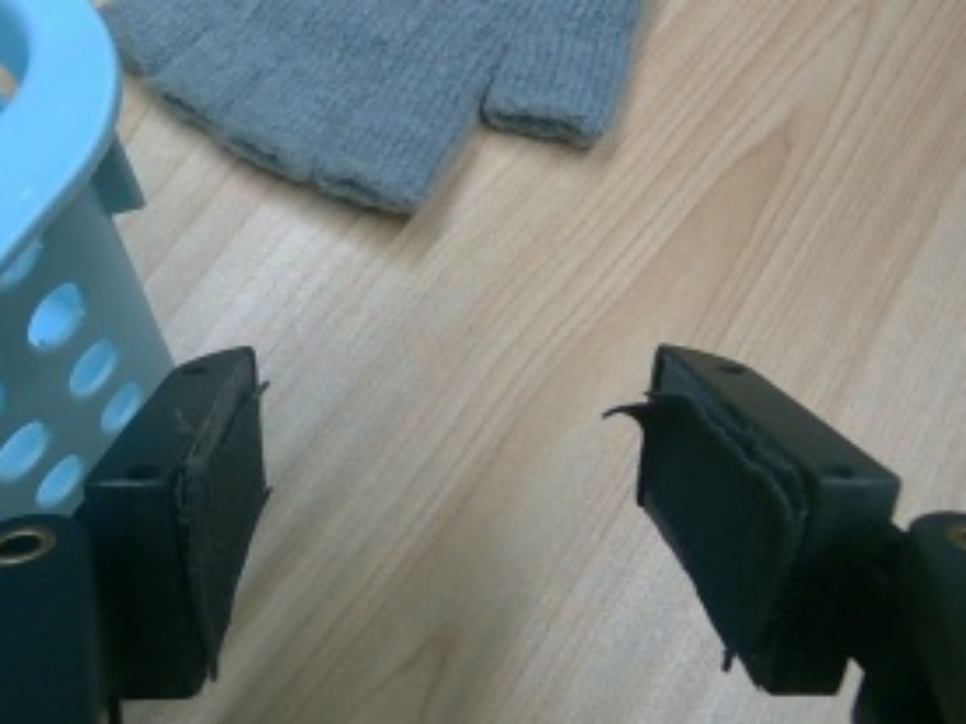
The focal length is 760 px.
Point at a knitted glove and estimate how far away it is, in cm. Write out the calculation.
Pixel: (344, 89)
Endpoints: (173, 106), (614, 106)
Size in the image = 614 - 173 = 441 px
Physical size ≈ 10.0 cm
Depth = focal length * physical size / size in the image = 760 * 10.0 / 441 = 17.2 cm
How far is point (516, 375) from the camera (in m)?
0.154
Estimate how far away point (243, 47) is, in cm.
17.4
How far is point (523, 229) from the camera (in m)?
0.167
